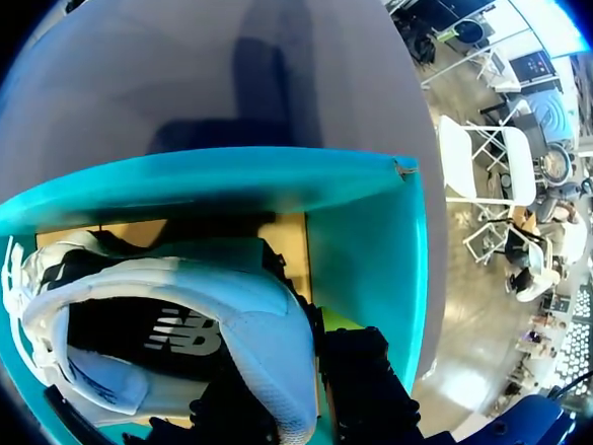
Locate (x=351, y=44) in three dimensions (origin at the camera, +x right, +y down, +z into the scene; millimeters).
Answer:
(79, -273, 235)

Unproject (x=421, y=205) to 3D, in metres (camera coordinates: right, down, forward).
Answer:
(0.050, -0.007, 0.075)

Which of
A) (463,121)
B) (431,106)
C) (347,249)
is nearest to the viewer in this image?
(347,249)

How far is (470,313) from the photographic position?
1.558 m

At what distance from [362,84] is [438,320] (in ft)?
1.263

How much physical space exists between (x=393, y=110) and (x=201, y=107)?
246 mm

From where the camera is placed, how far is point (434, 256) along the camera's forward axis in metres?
0.265

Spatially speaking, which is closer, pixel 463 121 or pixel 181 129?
pixel 181 129

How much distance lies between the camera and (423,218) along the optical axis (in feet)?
0.247

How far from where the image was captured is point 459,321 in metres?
1.485

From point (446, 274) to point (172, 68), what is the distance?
1.570 feet

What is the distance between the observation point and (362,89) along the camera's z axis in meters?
0.235

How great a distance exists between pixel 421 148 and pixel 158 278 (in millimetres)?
330

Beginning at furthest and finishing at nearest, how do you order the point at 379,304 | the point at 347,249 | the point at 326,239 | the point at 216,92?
the point at 216,92 → the point at 326,239 → the point at 347,249 → the point at 379,304

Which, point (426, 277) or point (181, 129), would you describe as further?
point (181, 129)

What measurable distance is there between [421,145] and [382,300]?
0.264 m

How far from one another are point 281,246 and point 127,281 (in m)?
0.143

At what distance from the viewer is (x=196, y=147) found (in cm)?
18.2

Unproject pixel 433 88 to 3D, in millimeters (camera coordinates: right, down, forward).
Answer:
(1242, -1250, 1389)

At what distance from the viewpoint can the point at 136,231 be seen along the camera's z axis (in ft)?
0.526

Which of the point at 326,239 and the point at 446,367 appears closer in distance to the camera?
the point at 326,239

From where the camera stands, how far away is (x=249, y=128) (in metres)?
0.197

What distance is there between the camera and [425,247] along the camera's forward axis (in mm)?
76
